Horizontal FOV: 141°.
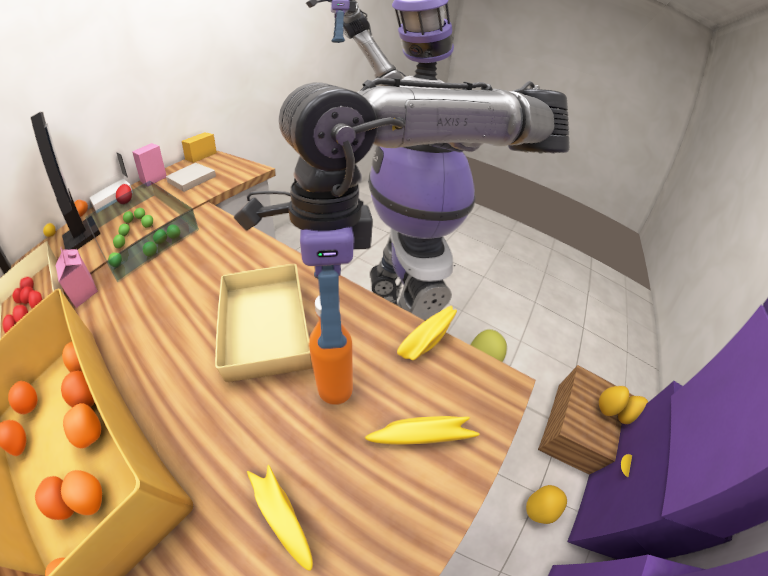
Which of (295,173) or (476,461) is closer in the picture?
(295,173)

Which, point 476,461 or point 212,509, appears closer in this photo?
point 212,509

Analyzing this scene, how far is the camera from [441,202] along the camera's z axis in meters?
0.876

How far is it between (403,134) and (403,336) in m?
0.527

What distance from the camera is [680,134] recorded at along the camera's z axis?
7.171ft

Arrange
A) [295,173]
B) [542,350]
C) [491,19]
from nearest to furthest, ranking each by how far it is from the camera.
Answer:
[295,173] < [542,350] < [491,19]

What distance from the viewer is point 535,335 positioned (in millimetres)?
1846

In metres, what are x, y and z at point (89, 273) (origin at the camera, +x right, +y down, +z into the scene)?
(-0.988, -0.049, 0.719)

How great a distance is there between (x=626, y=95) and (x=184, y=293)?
4.418m

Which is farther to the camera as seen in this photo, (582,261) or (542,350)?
(582,261)

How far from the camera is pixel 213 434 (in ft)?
1.627

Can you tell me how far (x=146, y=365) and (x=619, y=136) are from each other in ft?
14.889

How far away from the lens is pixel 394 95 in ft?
0.740

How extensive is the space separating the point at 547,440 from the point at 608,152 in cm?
357.8

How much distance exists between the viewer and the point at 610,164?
9.871ft

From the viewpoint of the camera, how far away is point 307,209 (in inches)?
10.09

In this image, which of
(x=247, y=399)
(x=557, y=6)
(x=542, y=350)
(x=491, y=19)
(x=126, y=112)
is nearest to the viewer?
(x=247, y=399)

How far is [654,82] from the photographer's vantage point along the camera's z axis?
206.7cm

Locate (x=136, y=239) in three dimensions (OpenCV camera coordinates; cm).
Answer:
(-91.2, -17.9, 89.3)

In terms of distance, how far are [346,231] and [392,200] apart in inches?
26.84

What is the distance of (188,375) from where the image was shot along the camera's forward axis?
1.894ft

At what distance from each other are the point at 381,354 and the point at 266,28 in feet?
6.741

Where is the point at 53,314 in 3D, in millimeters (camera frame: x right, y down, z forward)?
(-842, 68, 474)
